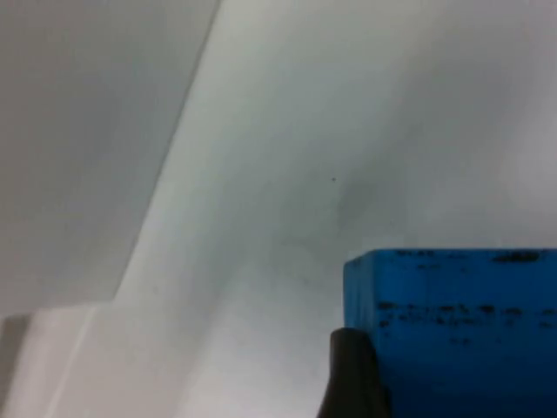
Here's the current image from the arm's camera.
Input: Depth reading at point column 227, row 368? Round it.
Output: Point column 227, row 368 sits about 7 inches away.
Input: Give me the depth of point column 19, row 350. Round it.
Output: The camera is 7 inches from point column 19, row 350.
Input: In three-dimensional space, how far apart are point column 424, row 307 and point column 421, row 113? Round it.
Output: approx 4 inches
